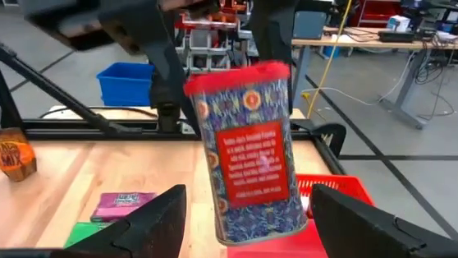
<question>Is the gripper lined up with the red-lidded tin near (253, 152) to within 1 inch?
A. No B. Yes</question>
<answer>B</answer>
